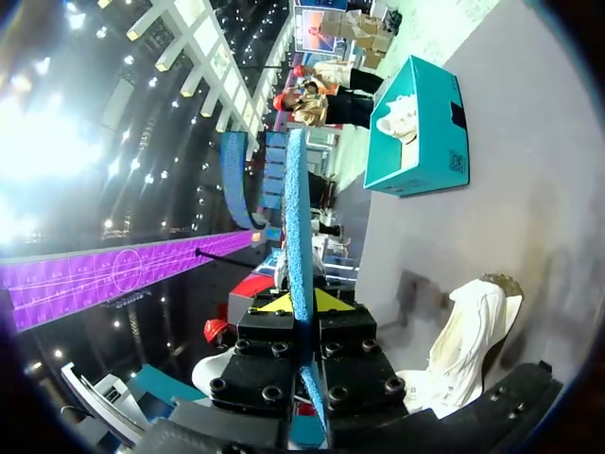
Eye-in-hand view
* **pixel (154, 167) distance from viewpoint:** 14.5 ft
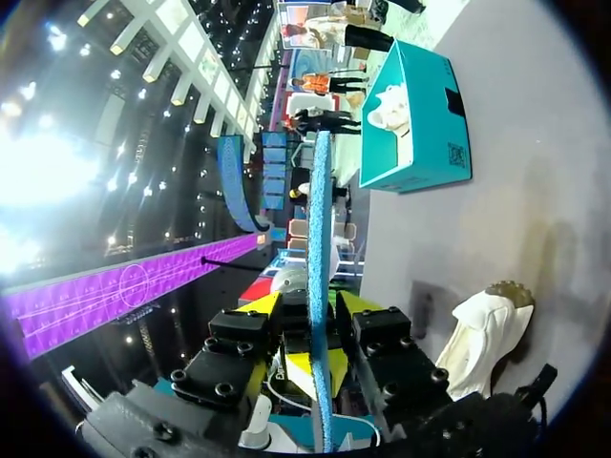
* **pixel (157, 108) distance from viewpoint:** 12.5 ft
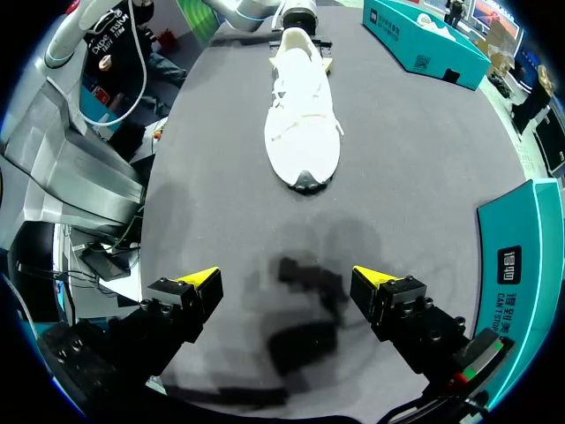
* **pixel (356, 334) distance from viewpoint:** 0.6 ft
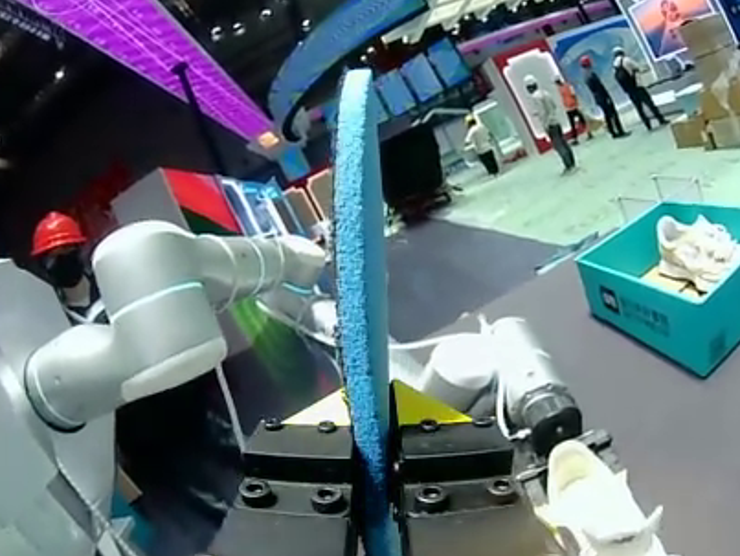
* **pixel (351, 0) distance from viewpoint:** 19.8 ft
